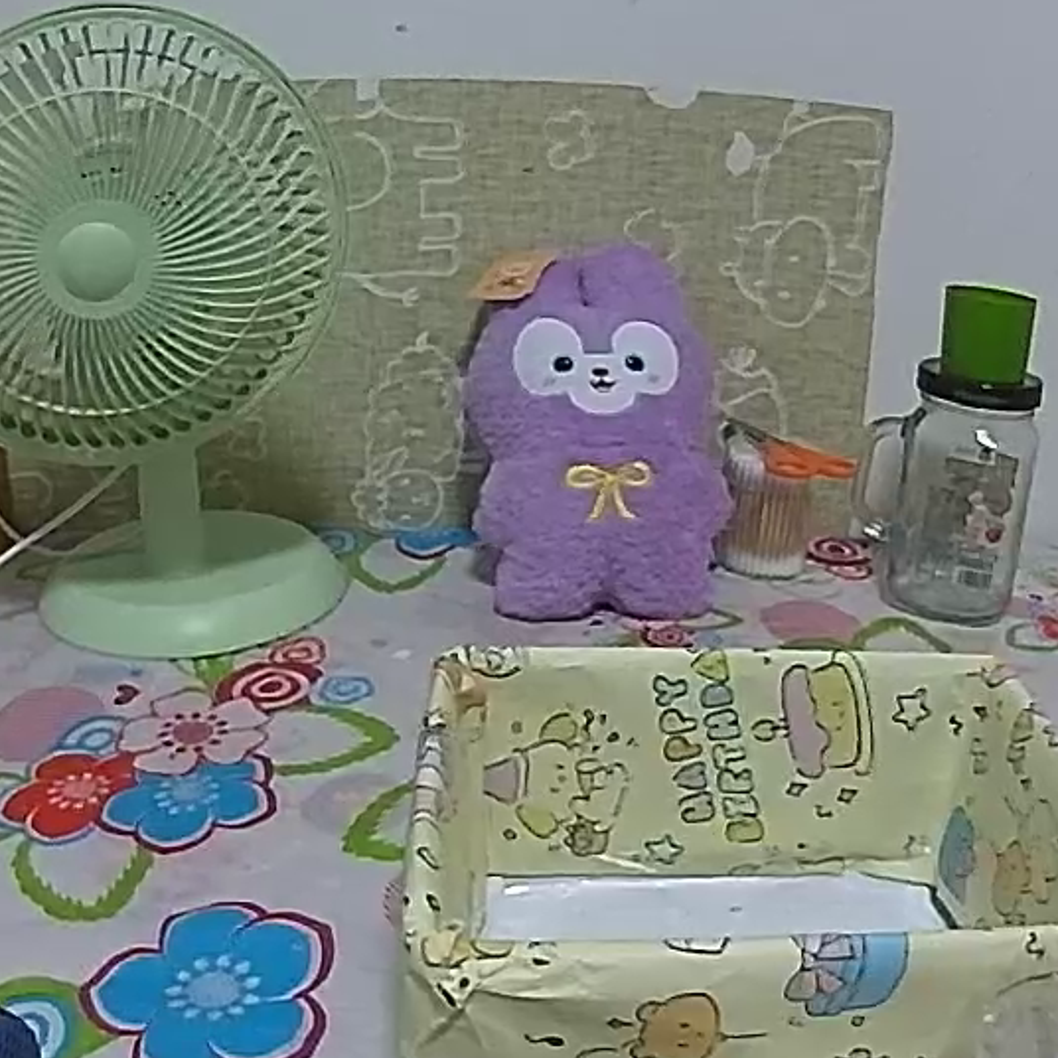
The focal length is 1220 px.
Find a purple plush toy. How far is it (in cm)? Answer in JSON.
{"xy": [599, 431], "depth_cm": 63.8}
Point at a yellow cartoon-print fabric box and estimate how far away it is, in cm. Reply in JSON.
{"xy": [784, 1023], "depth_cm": 27.0}
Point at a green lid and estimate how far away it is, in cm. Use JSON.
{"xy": [987, 338], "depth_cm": 60.7}
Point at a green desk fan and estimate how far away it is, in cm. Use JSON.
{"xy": [113, 318], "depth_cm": 48.5}
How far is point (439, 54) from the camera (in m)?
0.650
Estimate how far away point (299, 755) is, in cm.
52.3
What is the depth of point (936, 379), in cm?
62.7
